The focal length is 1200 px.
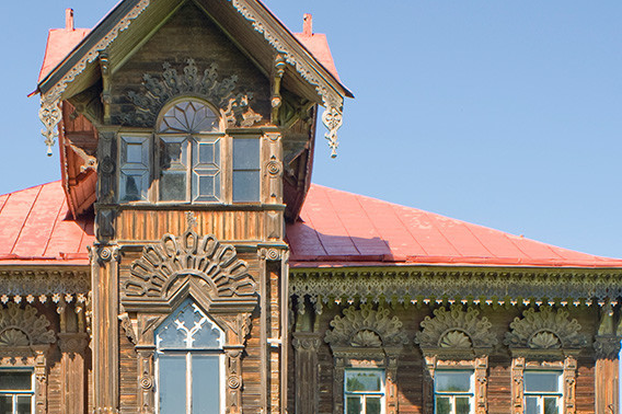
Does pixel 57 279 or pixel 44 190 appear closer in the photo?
pixel 57 279

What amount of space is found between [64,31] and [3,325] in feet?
21.2

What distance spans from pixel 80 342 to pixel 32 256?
1.92 metres

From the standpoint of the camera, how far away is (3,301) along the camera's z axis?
2289 cm

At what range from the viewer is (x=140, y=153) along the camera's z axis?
21568mm

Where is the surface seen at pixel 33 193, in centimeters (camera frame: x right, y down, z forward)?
(-635, -32, 2702)

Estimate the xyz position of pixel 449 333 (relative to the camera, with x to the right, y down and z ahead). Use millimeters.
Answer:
(2745, 2530, 24352)

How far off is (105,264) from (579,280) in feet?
31.1

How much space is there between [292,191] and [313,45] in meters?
2.98

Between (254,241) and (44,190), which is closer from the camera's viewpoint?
(254,241)

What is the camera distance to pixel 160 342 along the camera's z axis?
21.0 meters

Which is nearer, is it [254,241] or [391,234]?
[254,241]

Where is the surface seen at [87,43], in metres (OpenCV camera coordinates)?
(-3.88, -2.85, 20.61)

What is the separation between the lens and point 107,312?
21.0 meters

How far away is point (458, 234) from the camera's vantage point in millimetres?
26010

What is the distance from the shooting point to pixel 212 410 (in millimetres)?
20974

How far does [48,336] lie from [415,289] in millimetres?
7285

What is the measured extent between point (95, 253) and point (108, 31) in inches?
155

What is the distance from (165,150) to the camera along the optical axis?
70.9 feet

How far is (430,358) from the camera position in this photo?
24219 millimetres

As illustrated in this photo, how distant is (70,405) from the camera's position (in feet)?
75.0
